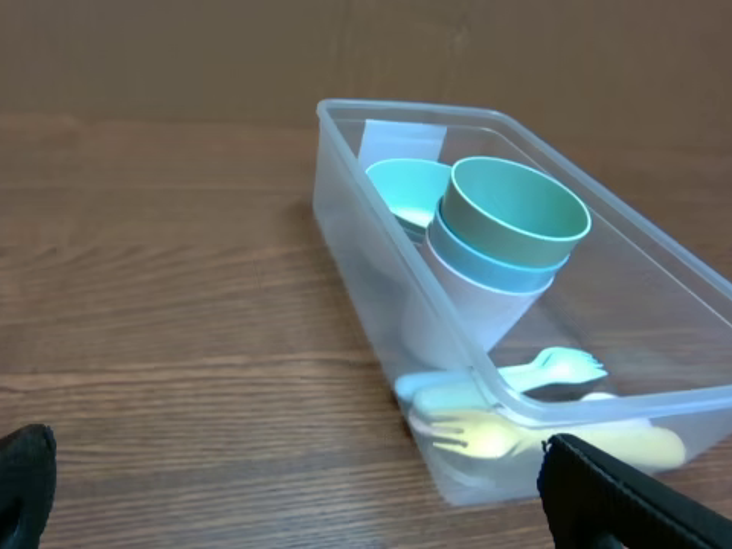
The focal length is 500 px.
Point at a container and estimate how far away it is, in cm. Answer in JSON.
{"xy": [638, 305], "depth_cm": 32.3}
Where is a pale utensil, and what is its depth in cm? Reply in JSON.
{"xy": [485, 436], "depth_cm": 21.4}
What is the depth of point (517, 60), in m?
0.630
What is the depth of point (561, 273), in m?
0.385
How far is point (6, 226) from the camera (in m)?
0.383
